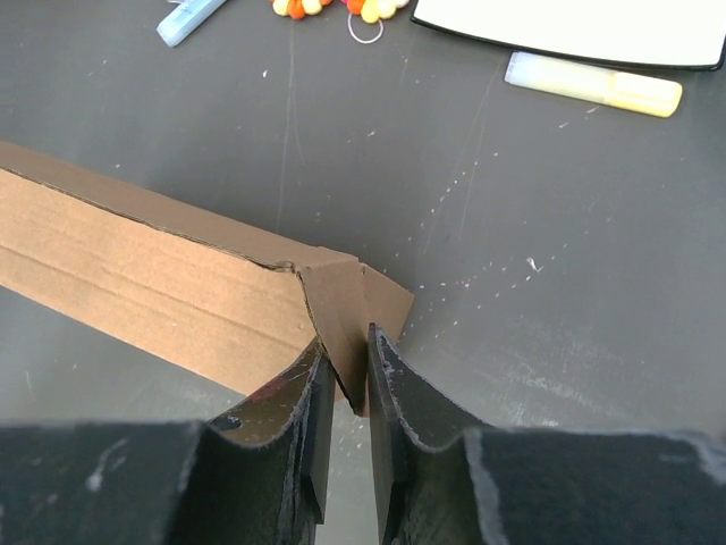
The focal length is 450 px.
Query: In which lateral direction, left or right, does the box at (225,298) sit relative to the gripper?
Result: Left, that's it.
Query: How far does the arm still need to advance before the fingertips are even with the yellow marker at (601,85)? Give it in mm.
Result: 223 millimeters forward.
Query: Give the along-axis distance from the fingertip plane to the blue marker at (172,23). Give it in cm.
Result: Around 34.5 centimeters to go.
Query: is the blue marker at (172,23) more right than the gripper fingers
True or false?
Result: False
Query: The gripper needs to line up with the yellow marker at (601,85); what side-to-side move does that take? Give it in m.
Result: That's 0.174 meters right.
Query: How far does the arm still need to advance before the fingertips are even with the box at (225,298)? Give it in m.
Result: 0.019 meters in the pointing direction.
